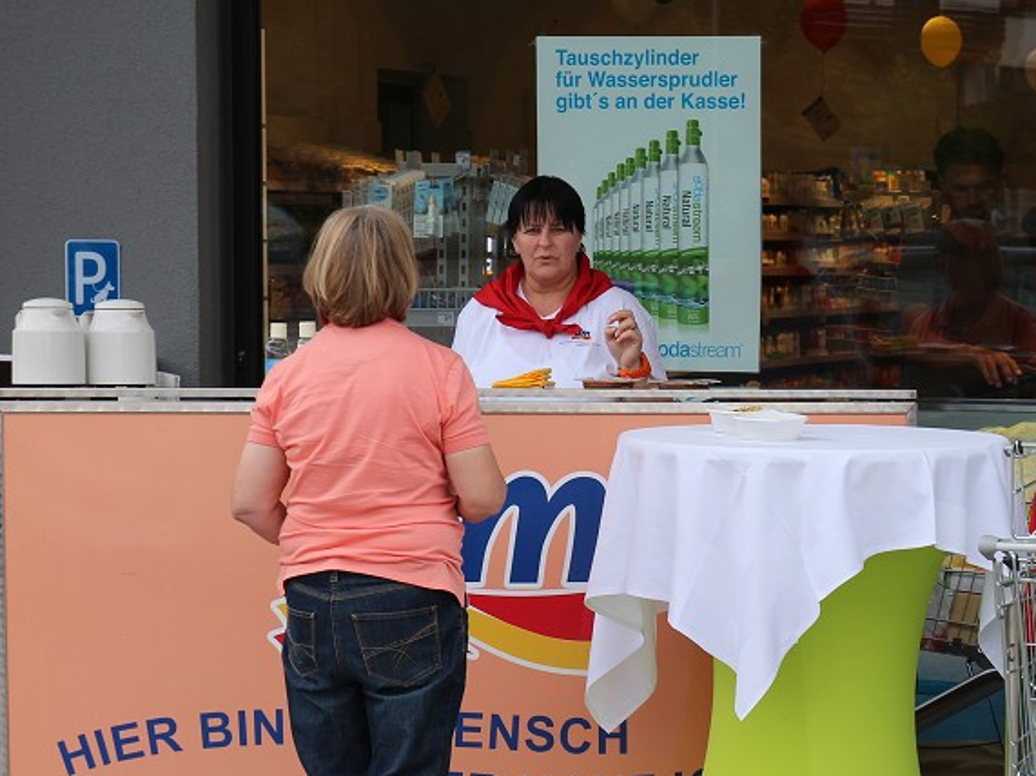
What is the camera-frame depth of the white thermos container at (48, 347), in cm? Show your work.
Opposite edges: (48, 297), (48, 386)
Physical size across the view ~ 26.7 cm
Apparent size = 386 - 297 = 89 px
Focal length ~ 2430 px
Distance from the camera = focal length * physical size / apparent size = 2430 * 26.7 / 89 = 729.0 cm
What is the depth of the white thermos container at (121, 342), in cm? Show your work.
Opposite edges: (121, 298), (121, 386)
Physical size across the view ~ 26.6 cm
Apparent size = 386 - 298 = 88 px
Distance from the camera = focal length * physical size / apparent size = 2430 * 26.6 / 88 = 734.5 cm
